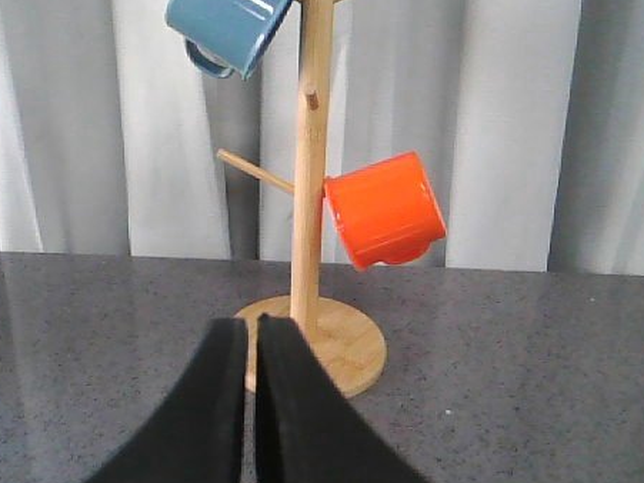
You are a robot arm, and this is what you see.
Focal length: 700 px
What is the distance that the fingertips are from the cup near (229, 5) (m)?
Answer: 0.360 m
